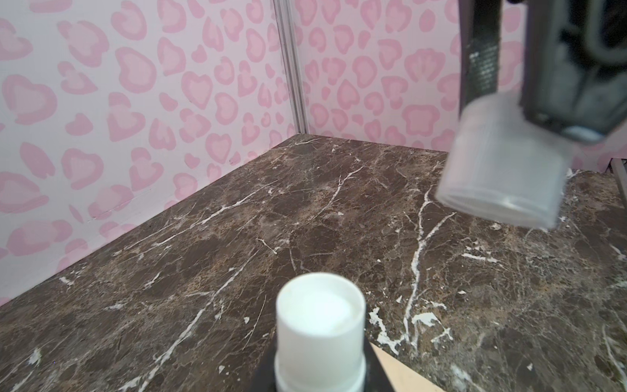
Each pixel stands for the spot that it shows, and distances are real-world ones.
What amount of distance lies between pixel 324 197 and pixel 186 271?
0.841ft

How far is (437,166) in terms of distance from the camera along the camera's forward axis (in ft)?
1.72

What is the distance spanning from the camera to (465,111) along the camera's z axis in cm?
6.7

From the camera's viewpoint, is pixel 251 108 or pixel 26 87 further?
pixel 251 108

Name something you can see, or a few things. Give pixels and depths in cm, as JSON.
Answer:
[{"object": "uncapped glue stick", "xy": [320, 330], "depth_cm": 5.7}]

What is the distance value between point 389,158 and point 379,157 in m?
0.02

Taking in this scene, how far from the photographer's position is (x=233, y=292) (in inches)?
13.26

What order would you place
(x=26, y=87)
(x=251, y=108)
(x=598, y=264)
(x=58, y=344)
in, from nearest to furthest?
(x=598, y=264)
(x=58, y=344)
(x=26, y=87)
(x=251, y=108)

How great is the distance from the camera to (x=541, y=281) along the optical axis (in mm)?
282

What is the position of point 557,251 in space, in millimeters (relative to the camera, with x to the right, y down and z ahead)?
(305, 64, 312)

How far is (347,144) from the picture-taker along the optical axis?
68.3cm

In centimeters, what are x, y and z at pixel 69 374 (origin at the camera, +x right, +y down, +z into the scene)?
(-26.5, 18.1, 27.9)

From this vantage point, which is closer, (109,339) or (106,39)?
(109,339)

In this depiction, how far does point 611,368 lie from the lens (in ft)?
0.68

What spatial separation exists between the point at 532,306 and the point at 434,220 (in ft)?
0.51

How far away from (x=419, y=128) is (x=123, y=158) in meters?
0.66

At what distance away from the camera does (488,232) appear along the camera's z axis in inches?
13.95

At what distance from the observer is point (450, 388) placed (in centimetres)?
21.5
